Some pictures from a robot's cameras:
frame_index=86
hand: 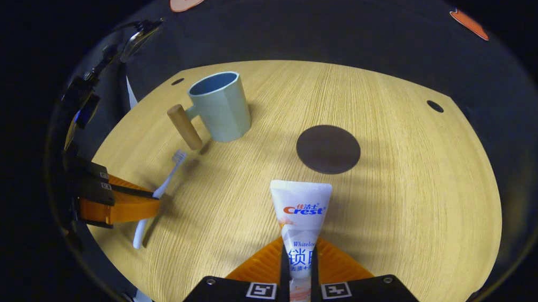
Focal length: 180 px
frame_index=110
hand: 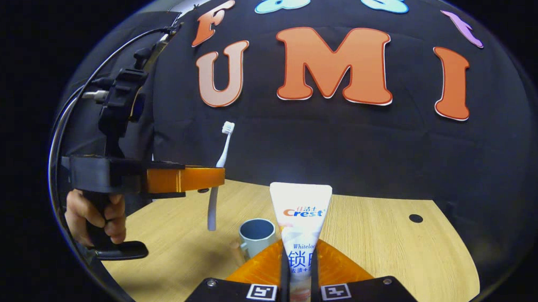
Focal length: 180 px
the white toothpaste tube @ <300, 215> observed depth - 0.112m
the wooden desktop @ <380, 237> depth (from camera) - 0.317m
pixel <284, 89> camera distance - 0.540m
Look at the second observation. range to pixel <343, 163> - 0.543m
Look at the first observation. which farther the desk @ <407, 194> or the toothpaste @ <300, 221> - The desk
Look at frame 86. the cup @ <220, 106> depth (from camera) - 0.200m
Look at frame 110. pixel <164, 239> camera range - 0.373m
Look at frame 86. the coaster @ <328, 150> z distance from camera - 0.208m
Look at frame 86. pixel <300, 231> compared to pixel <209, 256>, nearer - Pixel <300, 231>
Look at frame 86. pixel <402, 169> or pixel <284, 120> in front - Pixel <402, 169>
